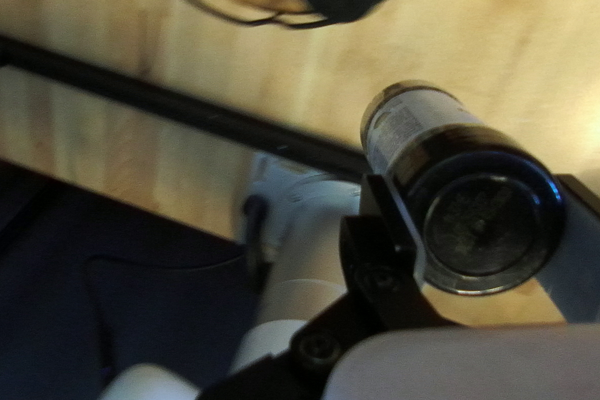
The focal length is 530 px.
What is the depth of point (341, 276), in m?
0.392
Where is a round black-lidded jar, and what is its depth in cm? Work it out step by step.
Position in the image: (479, 190)
Endpoints: (406, 208), (526, 152)
Apparent size = √((526 - 406)² + (208 - 152)²) = 132 px
True size ≈ 3.5 cm
Depth = focal length · true size / apparent size = 530 · 3.5 / 132 = 14.1 cm
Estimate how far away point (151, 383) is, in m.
0.272
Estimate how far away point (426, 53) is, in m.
0.390
